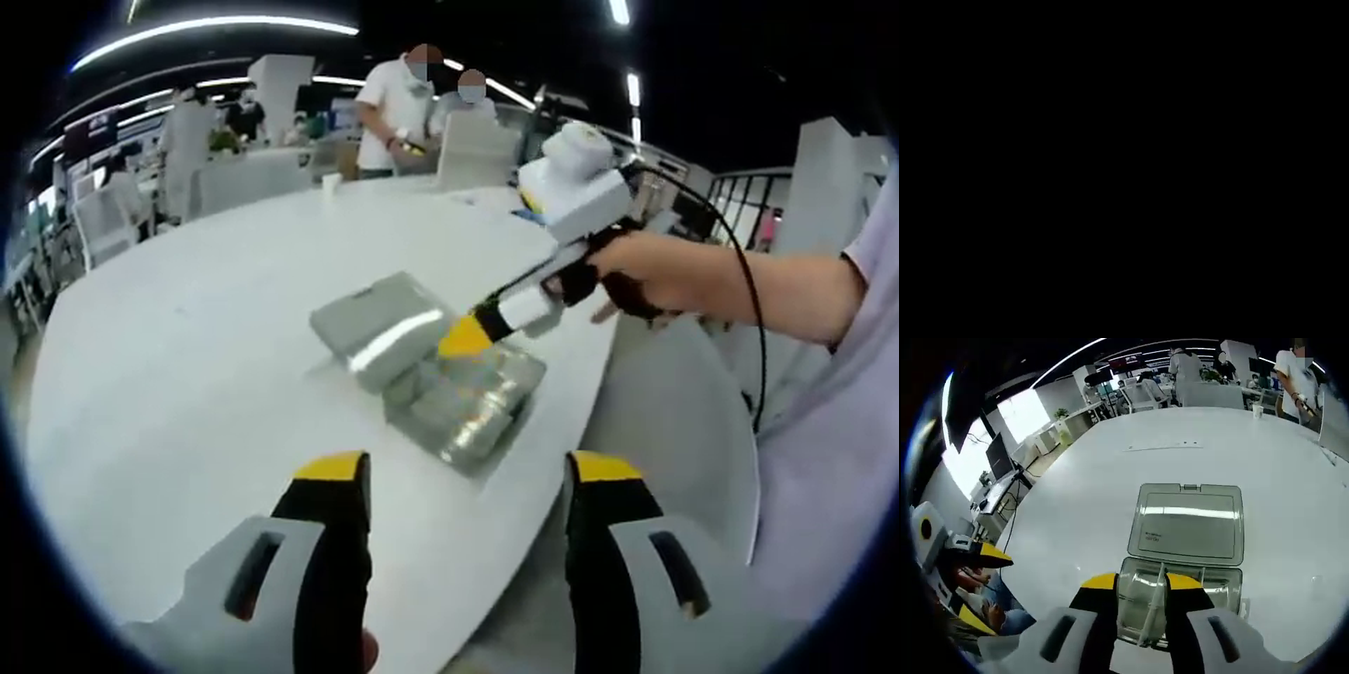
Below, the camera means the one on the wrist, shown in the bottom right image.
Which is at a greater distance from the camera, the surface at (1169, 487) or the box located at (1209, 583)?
surface at (1169, 487)

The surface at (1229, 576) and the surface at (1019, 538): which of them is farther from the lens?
surface at (1019, 538)

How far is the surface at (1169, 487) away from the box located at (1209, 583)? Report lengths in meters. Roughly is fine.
0.16

